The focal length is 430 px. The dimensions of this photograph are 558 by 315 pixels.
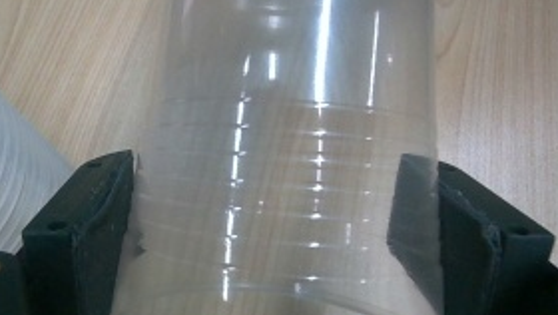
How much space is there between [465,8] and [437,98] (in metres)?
0.053

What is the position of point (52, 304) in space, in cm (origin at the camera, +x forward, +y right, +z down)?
(6.8, -3.8, 2.5)

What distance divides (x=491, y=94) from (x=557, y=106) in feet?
0.082

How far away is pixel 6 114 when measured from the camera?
0.119 meters

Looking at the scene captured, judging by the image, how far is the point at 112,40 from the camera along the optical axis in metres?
0.207

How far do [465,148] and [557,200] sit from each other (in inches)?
1.43

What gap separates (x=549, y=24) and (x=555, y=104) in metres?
0.042

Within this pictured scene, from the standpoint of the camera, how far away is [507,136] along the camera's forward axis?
7.30 inches

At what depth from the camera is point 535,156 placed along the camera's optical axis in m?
0.182

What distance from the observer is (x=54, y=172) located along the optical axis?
0.144 meters

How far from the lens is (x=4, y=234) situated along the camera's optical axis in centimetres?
11.2

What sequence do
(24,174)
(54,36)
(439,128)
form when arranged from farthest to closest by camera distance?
(54,36), (439,128), (24,174)

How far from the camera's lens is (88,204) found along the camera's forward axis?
0.076m

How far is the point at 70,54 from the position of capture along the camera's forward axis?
0.669 ft

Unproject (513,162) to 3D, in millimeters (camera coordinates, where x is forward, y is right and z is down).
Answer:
(181, 90, 2)

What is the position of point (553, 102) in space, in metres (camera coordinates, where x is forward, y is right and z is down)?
(0.192, 0.111, -0.022)

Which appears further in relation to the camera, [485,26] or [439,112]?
[485,26]

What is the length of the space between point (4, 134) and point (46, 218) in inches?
2.30

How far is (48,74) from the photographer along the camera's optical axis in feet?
0.652

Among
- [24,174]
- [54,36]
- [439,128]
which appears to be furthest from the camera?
[54,36]

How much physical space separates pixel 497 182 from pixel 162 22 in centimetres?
16.4
